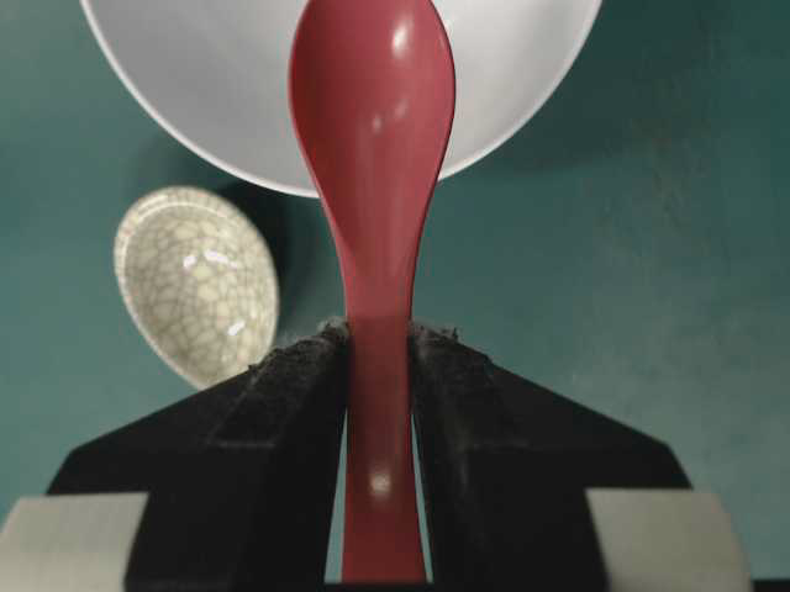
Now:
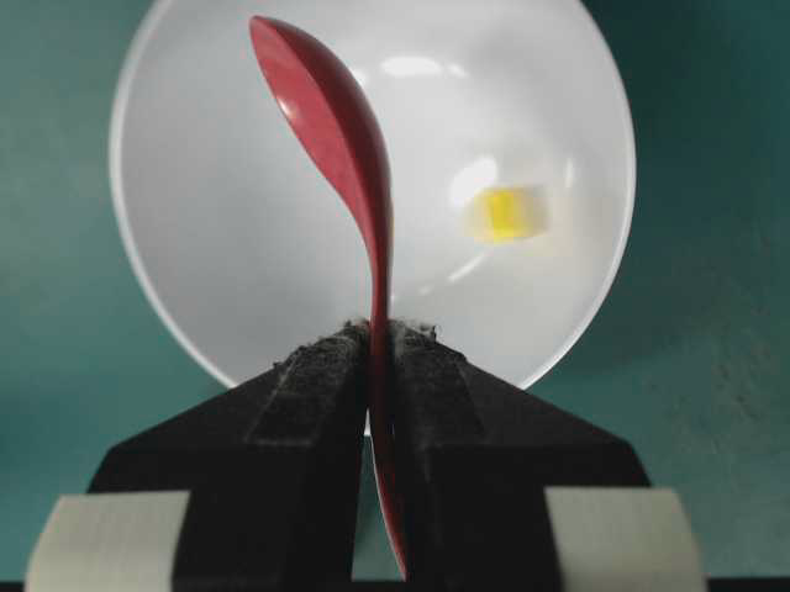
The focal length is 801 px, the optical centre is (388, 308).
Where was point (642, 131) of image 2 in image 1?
out of view
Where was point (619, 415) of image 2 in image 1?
[550, 215]
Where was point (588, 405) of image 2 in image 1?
[522, 203]
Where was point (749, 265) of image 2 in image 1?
[701, 76]
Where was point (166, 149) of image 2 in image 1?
out of view
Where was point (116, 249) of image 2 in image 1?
out of view
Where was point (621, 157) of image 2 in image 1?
out of view
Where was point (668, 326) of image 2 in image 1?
[612, 130]
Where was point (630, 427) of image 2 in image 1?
[559, 228]
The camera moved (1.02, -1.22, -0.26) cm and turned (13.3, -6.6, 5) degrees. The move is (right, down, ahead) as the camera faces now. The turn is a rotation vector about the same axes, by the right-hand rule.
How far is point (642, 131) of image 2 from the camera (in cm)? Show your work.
In image 1: out of view, so can't triangulate
Depth by eye ≈ 28.0 cm
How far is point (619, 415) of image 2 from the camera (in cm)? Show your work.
In image 1: (550, 215)
Lens distortion: small
Corrected for the turn = (550, 215) rotated by (-13.3, 6.6, -5) degrees = (648, 383)
Shift in y = 383 - 415 = -32 px
Pixels from centre = 383 - 308 = 75 px
Depth = (focal length × move down - pixels from centre × move ahead) / shift = (801 × (-1.22) - 75 × (-0.26)) / (-32) = (-977.22 - (-19.5)) / (-32) = -957.72 / (-32) = 29.9 cm
